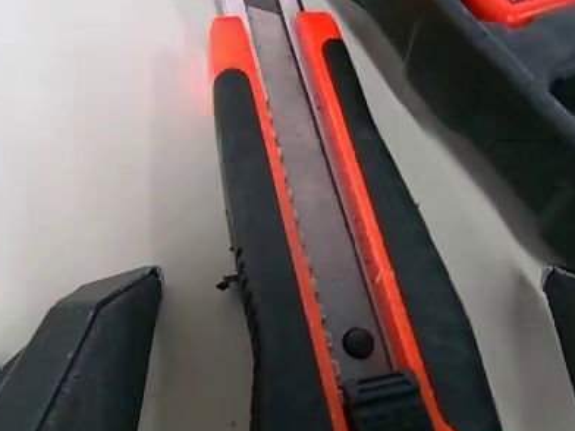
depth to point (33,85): 126 mm
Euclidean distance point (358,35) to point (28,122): 78 mm
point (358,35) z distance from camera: 145 mm
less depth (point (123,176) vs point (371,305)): point (371,305)
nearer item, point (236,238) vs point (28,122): point (236,238)
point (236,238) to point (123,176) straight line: 36 mm
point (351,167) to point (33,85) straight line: 72 mm
